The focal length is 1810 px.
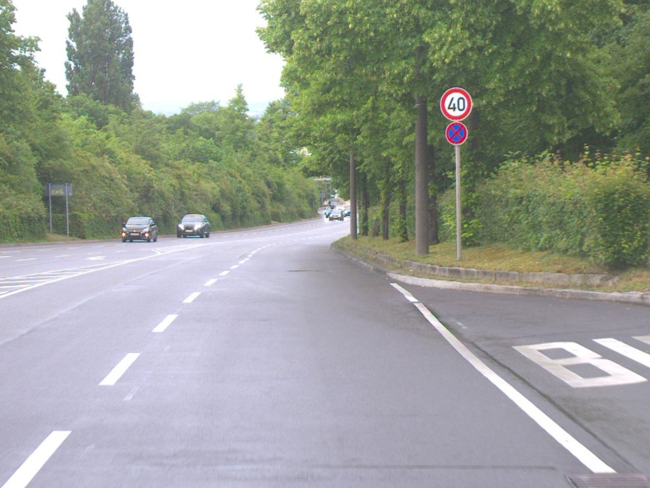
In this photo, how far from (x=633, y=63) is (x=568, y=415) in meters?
27.3

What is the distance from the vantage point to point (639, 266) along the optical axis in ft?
81.7

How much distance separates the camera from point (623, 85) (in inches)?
1433

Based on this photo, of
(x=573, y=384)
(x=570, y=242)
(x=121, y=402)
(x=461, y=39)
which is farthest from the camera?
(x=461, y=39)

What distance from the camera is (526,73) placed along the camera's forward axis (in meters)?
34.4

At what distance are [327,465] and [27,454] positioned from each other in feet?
5.83

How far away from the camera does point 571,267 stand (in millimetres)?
27590

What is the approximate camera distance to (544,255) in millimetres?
31090

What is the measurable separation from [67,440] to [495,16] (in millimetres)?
24395

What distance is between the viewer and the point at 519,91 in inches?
1344

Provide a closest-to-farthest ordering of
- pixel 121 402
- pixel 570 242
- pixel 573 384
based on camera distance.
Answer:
pixel 121 402 → pixel 573 384 → pixel 570 242

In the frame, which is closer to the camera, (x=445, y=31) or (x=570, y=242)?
(x=570, y=242)

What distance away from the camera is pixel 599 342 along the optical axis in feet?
60.9

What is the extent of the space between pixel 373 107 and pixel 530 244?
16.5 m

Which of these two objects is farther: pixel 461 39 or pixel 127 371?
pixel 461 39

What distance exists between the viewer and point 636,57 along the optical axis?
38.8m

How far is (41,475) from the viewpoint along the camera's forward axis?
32.0ft

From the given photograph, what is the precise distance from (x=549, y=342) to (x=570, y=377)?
3.48 meters

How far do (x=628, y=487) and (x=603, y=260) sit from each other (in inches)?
674

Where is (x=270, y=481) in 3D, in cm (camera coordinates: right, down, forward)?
(-29, 126, 965)

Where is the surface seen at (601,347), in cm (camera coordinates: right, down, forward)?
(269, 100, 1768)

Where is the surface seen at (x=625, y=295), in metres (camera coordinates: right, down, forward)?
(3.89, 0.66, 23.51)

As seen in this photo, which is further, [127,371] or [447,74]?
[447,74]
